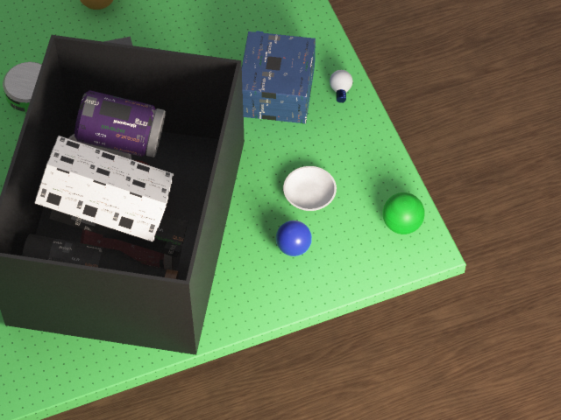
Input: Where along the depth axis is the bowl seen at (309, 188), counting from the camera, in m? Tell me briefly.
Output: Estimated at 2.53 m.
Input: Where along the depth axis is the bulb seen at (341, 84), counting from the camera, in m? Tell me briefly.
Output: Estimated at 2.61 m.
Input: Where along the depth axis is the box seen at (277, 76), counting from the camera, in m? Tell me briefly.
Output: Estimated at 2.56 m.
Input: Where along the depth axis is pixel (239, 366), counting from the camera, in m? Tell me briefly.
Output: Estimated at 3.22 m.
